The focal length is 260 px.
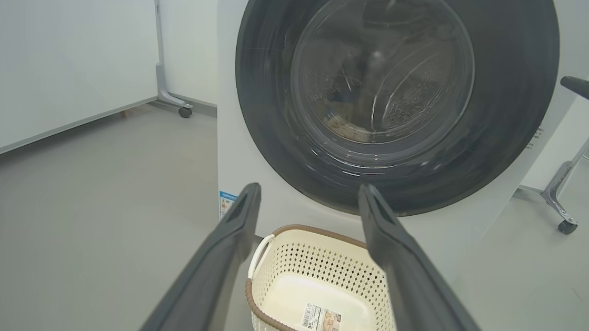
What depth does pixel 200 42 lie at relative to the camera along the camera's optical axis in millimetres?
1241

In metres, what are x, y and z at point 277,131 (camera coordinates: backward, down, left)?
(-0.489, -0.064, 0.033)

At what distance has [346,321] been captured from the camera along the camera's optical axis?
0.546 meters

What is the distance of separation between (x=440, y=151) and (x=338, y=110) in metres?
0.194

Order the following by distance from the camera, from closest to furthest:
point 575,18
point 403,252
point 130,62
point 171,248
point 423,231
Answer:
1. point 403,252
2. point 575,18
3. point 423,231
4. point 171,248
5. point 130,62

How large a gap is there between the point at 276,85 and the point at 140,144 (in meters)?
0.859

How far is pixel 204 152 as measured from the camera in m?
1.081

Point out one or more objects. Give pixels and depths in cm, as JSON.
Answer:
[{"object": "washing machine door", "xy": [382, 81], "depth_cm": 43.7}, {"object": "clothes", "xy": [348, 128], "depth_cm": 50.0}, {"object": "wheeled frame leg", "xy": [555, 201], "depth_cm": 97.1}]

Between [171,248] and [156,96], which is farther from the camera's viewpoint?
[156,96]

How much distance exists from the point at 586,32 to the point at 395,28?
0.818 feet

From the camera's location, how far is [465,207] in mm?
466

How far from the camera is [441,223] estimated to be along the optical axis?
498 millimetres

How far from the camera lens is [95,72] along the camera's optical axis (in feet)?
3.489

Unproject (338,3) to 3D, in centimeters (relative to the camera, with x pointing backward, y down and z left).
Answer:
(-38.3, -25.3, -6.9)

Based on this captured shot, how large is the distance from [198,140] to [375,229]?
1.187 m

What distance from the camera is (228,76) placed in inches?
19.17

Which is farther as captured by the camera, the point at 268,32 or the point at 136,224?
the point at 136,224

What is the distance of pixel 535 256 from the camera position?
2.557 feet
